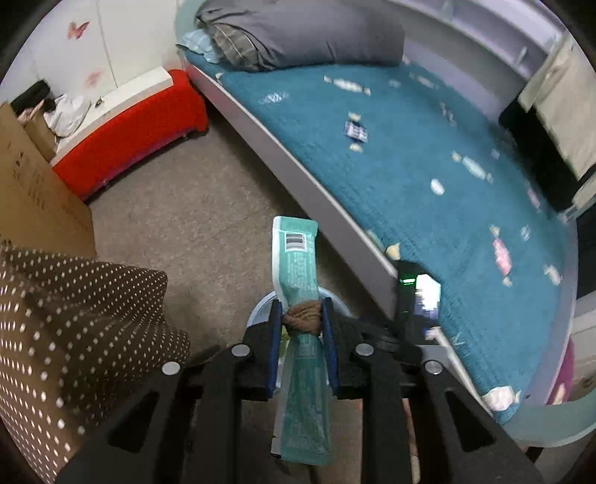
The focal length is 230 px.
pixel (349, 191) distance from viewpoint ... 0.439 m
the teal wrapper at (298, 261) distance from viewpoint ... 0.139 m
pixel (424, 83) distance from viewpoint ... 0.777 m
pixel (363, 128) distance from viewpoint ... 0.531 m
